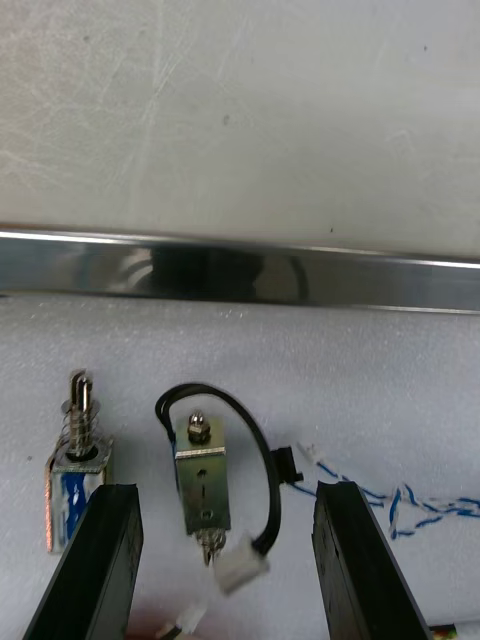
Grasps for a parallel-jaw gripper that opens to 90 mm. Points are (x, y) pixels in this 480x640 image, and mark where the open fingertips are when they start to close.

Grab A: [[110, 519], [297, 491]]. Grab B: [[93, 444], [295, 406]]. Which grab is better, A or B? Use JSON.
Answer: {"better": "A", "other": "slips"}

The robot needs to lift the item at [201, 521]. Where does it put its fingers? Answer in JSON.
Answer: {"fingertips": [[145, 504], [261, 490]]}

